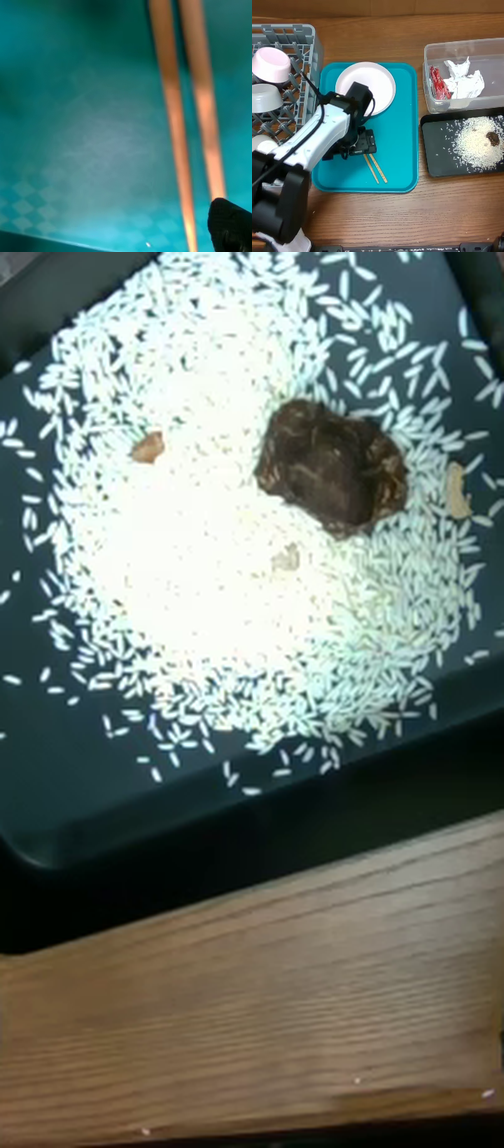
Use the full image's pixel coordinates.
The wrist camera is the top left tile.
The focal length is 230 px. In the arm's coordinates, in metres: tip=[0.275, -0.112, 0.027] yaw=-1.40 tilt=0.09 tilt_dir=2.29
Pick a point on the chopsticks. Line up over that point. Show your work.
Chopsticks: pixel (178, 105)
Where the gripper would land: (104, 157)
Gap right in the picture ~ 0.034 m
Gap up in the picture ~ 0.034 m
Picture right, in the arm's axes = (cos(yaw), sin(yaw)) = (cos(-1.40), sin(-1.40)) = (0.170, -0.985)
Picture up, in the arm's axes = (-sin(yaw), cos(yaw)) = (0.985, 0.170)
Move = gap right * picture right + gap up * picture up = 0.034 * (0.170, -0.985) + 0.034 * (0.985, 0.170) = (0.039, -0.028) m
Target = tip + move = (0.275, -0.112) + (0.039, -0.028) = (0.314, -0.140) m
Distance to move = sqrt(0.039**2 + (-0.028)**2) = 0.048 m
Lined up already (within 0.02 m)? 0.048 >= 0.02, so no
